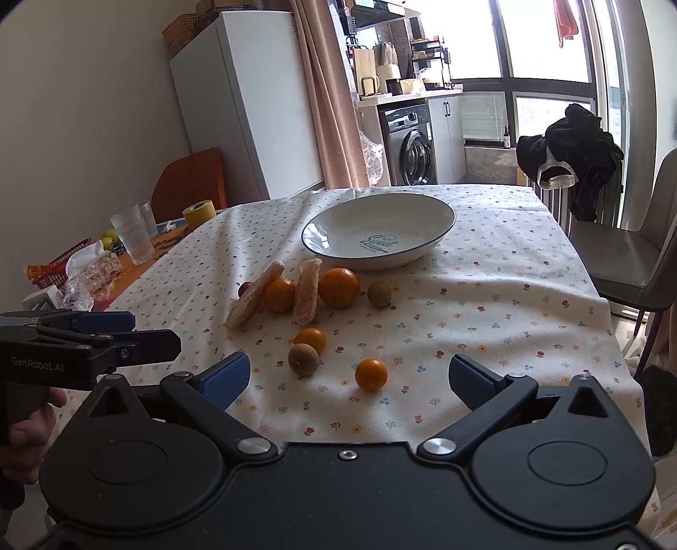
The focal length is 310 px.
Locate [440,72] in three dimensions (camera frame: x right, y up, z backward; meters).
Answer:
(0.815, 1.822, -2.256)

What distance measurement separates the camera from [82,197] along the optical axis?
992 millimetres

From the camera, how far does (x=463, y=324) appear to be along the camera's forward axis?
0.275 meters

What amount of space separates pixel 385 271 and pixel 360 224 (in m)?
0.138

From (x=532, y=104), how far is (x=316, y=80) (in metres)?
2.044

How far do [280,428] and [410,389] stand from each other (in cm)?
10.5

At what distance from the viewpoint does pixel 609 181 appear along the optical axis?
2.720 ft

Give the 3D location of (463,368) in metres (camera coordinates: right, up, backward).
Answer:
(0.046, -0.035, -0.116)

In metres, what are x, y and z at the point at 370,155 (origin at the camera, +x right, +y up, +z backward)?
(0.119, 0.648, -1.558)

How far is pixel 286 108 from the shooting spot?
1.160 metres

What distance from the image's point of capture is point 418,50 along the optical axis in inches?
89.96

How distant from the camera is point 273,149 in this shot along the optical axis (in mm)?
1167

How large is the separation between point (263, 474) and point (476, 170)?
3.099 metres

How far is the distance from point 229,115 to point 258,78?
189 mm

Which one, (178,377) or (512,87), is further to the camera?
(512,87)

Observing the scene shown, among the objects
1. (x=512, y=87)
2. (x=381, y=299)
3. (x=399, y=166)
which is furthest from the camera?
(x=512, y=87)

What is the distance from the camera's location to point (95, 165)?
1.008 meters

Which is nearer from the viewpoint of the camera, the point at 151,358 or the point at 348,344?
the point at 151,358

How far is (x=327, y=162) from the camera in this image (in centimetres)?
137.0

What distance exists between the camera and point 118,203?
1.149m

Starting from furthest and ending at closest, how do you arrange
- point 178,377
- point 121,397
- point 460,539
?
point 178,377 > point 121,397 > point 460,539

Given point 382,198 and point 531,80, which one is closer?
point 382,198

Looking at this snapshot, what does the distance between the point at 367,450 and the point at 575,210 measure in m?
1.319
